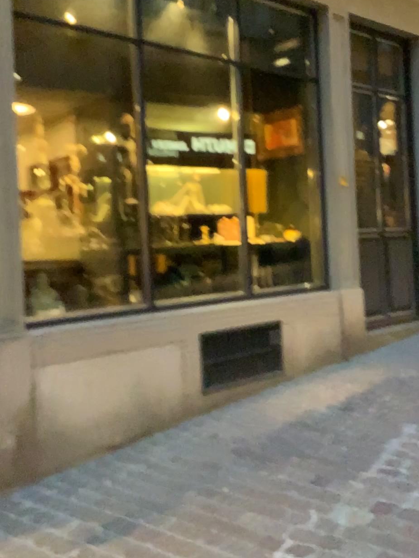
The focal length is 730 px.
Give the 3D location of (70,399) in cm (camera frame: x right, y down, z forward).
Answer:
(-65, 56, 346)

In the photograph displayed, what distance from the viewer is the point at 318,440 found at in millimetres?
3594

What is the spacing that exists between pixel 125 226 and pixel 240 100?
111 centimetres

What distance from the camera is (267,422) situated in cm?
391

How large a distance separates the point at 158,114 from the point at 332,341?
1969 millimetres

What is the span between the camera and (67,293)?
4.10 metres

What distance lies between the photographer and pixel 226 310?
13.9ft

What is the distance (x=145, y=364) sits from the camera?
12.5 ft

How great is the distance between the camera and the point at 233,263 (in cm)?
459

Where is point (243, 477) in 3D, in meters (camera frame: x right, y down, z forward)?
(0.15, 0.85, 3.20)

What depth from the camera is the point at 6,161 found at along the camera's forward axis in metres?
3.22

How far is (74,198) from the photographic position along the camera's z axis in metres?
4.13

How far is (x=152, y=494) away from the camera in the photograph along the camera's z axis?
3095mm

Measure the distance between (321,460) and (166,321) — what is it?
111 cm

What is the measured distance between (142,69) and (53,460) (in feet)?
6.81

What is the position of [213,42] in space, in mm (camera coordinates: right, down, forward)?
(23, -1430, 4314)
